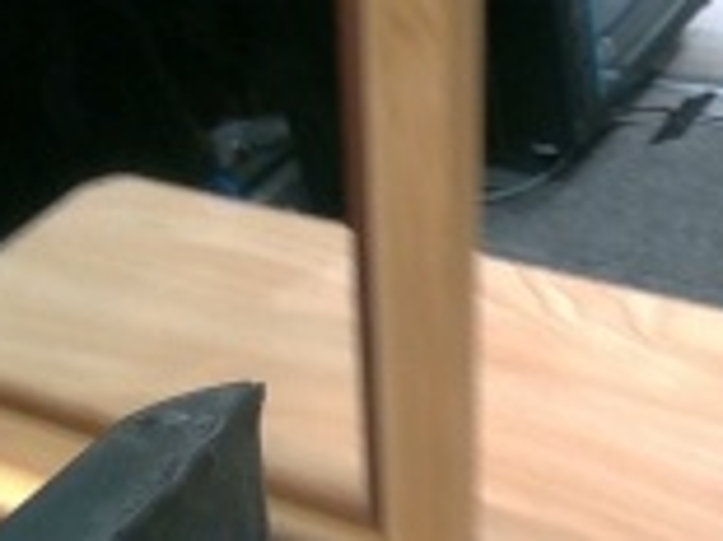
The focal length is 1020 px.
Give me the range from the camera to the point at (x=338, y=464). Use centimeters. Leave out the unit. 24.7
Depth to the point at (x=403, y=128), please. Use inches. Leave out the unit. 8.1
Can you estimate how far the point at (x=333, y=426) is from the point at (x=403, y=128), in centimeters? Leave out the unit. 8.4
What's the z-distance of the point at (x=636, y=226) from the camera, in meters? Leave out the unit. 1.491
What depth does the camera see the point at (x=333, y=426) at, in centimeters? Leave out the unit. 25.5
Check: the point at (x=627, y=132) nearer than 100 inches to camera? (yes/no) Yes
